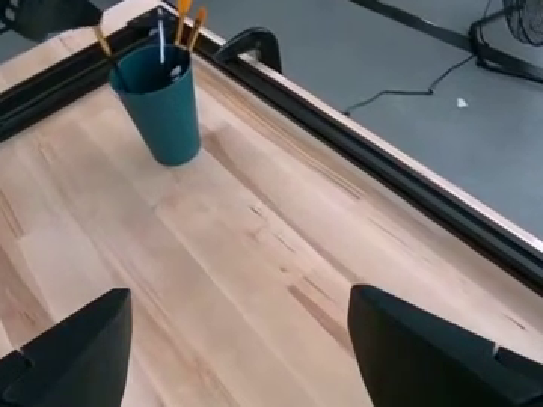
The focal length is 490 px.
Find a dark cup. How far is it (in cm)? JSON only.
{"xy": [157, 97], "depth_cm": 45.1}
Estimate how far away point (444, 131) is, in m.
1.635
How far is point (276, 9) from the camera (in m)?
2.316
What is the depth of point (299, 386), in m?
0.363
